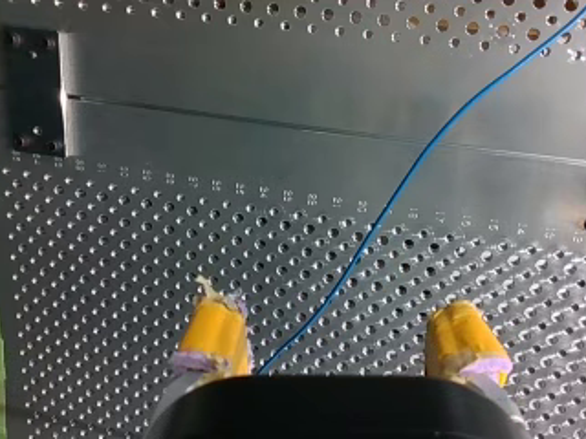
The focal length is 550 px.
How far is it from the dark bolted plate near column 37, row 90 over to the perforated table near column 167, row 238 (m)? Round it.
0.16 m

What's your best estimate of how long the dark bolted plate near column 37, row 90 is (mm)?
97 mm

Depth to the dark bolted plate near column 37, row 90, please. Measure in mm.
444 mm

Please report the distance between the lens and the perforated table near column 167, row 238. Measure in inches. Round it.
18 in

